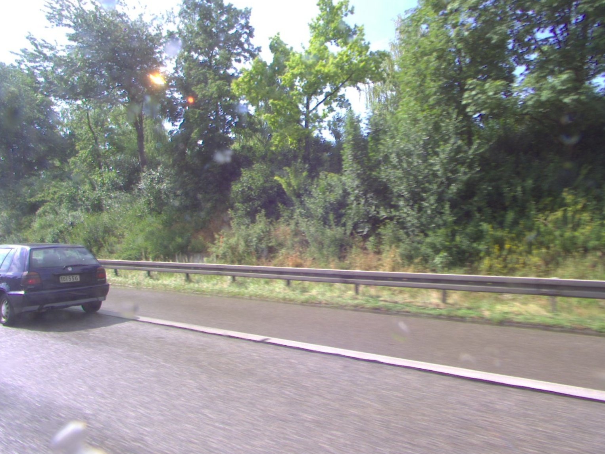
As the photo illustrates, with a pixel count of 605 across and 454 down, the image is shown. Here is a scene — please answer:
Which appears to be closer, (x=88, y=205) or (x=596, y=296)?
(x=596, y=296)

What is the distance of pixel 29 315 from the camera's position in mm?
7759

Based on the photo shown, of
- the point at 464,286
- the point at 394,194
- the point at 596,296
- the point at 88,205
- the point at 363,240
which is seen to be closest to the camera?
the point at 596,296

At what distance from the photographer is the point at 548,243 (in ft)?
33.0

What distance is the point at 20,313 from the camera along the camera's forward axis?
22.3 feet

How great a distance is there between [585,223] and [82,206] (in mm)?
26011

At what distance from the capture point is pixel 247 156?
2209cm

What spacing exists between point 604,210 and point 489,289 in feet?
20.6

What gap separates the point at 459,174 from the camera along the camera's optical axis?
11.9 metres

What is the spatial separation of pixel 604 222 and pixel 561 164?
6.91ft

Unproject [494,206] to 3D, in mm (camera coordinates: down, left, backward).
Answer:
(-609, -5894, -11768)

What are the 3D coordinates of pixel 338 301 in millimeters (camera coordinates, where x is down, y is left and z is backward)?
(1617, -820, -8767)

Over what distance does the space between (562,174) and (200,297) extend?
447 inches

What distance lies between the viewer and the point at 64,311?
26.9ft

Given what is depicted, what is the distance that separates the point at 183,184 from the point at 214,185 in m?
2.34

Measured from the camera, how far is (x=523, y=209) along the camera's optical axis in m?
11.2

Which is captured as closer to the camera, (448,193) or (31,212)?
(448,193)

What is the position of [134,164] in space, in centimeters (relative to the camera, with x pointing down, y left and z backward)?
(-394, 1100, -2610)

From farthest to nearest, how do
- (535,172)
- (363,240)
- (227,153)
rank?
(227,153) → (363,240) → (535,172)

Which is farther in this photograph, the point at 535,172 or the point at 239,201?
the point at 239,201

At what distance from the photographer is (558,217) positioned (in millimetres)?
10481

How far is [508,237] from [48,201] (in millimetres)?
30313

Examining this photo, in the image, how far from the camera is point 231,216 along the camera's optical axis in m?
15.9
